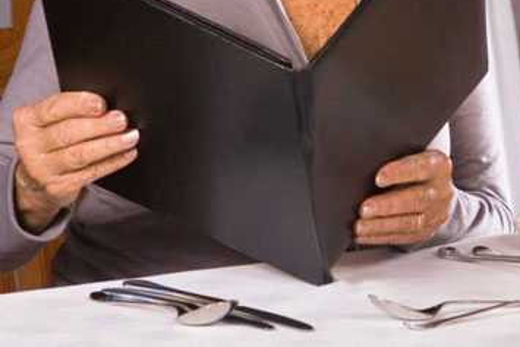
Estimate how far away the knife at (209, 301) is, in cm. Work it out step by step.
Edge pixels: (122, 284), (313, 328)
True size across the view ≈ 14.4 cm
Size in pixels = sqrt((313 - 122)^2 + (328 - 284)^2) = 196 px
Focal length ≈ 3860 px
Depth = focal length * true size / size in pixels = 3860 * 14.4 / 196 = 283.6 cm
